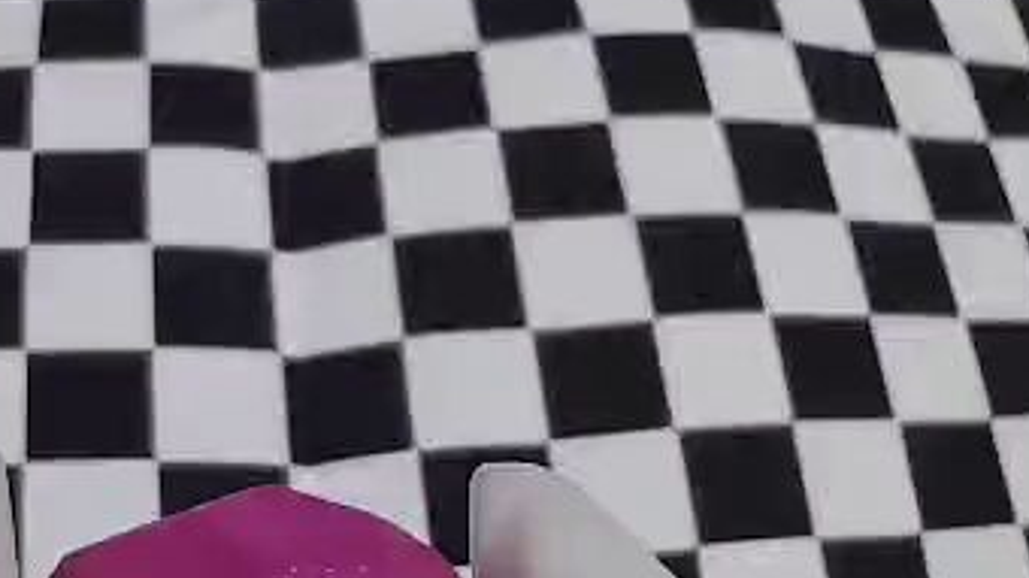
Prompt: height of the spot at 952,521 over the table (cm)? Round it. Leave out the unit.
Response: 0

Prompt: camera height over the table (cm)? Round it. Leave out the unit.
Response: 22

